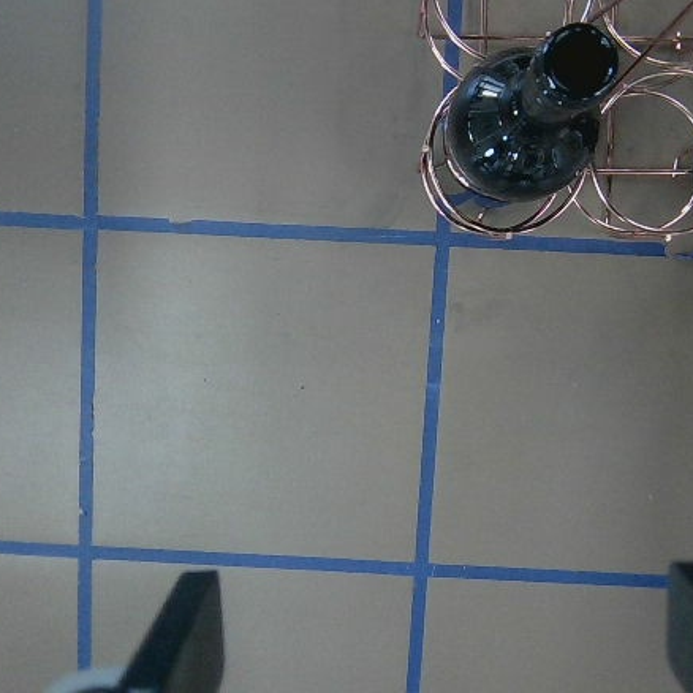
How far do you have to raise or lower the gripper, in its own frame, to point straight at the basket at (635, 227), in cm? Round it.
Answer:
Up 8 centimeters.
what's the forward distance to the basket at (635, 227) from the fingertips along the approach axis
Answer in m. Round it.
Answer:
~0.30 meters.
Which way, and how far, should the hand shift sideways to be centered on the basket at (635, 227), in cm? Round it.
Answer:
Right 14 centimeters.
